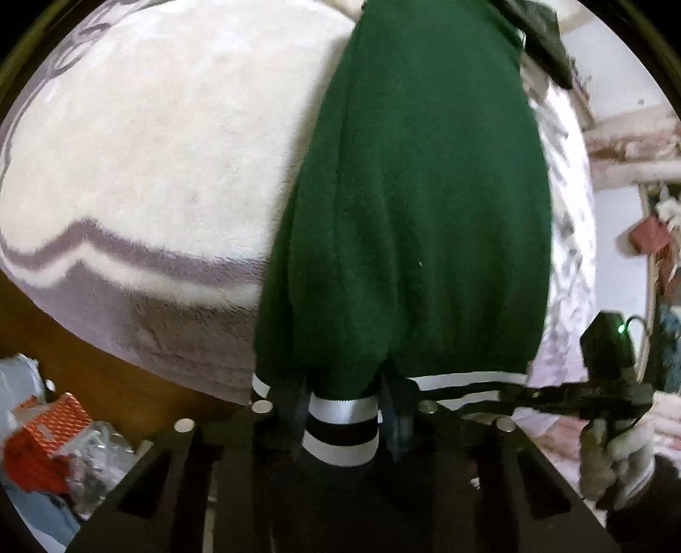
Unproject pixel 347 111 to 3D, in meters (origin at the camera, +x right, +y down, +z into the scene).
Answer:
(0.003, -0.087, 0.106)

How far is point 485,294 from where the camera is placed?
14.7 centimetres

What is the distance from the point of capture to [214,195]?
0.12 m

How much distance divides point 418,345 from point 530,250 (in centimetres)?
11.3

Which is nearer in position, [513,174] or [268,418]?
[268,418]

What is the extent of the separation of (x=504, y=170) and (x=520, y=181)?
0.066 feet

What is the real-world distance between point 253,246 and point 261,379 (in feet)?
0.22

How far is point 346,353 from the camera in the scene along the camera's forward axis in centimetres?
10.5

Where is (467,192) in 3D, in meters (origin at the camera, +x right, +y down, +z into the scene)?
(0.075, -0.058, 0.135)

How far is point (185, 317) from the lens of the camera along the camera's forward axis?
121mm

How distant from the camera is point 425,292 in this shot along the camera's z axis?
130 mm

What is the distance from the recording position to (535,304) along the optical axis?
155 millimetres

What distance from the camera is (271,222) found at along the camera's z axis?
12.9 centimetres

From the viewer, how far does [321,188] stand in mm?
106

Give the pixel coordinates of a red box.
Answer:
(43, 438)

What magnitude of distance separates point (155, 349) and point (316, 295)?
101 mm

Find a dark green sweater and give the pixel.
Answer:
(408, 191)

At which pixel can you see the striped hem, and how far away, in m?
[340, 430], 0.099 m

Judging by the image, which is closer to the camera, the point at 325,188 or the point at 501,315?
the point at 325,188

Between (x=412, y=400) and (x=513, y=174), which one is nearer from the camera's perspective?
(x=412, y=400)
